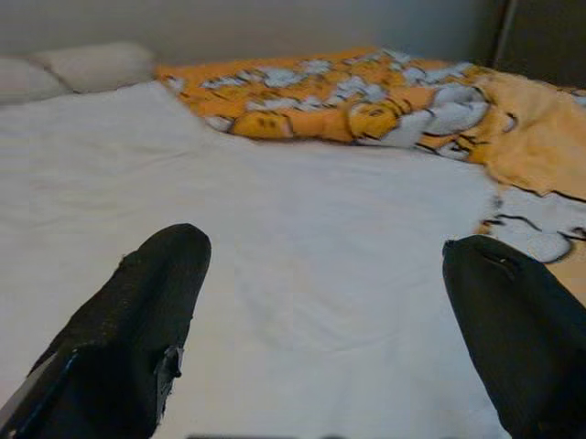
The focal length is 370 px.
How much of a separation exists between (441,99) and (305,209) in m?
0.36

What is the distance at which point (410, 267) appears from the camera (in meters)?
0.42

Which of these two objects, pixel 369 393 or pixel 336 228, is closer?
pixel 369 393

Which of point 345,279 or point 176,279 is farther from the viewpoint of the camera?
point 345,279

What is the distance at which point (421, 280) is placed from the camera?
40.7 cm

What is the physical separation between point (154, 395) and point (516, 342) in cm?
7.0

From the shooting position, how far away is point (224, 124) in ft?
2.50

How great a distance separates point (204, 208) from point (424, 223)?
301mm

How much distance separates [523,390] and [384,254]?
37.8 centimetres

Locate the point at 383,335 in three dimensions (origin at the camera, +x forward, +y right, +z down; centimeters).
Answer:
(34.9, 8.0, 10.7)

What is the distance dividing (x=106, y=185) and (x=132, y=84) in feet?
1.96

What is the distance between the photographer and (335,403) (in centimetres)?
29.5

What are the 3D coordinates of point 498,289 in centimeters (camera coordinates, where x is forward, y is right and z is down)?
(7.7, 4.2, 1.4)

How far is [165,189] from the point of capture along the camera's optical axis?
569 millimetres

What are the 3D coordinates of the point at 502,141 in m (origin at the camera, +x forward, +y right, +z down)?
(0.621, 0.341, -0.134)

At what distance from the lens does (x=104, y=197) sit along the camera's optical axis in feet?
1.80

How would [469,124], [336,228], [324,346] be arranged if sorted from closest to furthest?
1. [324,346]
2. [336,228]
3. [469,124]

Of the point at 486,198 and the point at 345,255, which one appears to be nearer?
the point at 345,255

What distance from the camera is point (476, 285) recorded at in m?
0.09

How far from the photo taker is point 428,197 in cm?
54.9

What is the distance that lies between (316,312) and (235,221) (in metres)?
0.19

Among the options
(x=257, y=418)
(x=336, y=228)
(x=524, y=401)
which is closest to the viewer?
(x=524, y=401)

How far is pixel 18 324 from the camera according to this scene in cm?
35.0
